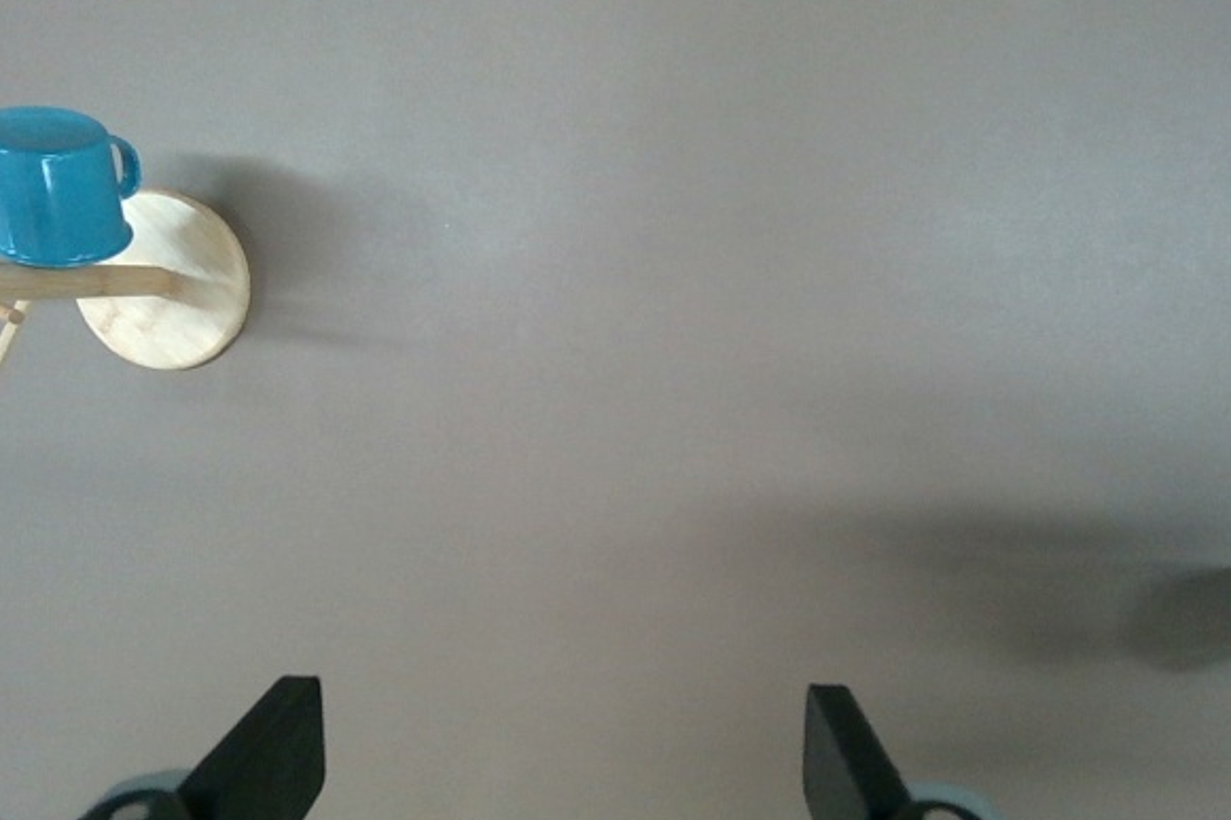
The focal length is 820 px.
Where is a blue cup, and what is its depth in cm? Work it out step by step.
Position in the image: (51, 187)
Endpoints: (55, 109), (55, 265)
Apparent size = 265 - 109 = 156 px
Physical size ≈ 9.0 cm
Distance from the camera = focal length × physical size / apparent size = 820 × 9.0 / 156 = 47.3 cm
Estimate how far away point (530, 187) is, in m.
0.591
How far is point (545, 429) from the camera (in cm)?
62.0
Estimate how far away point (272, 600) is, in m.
0.655
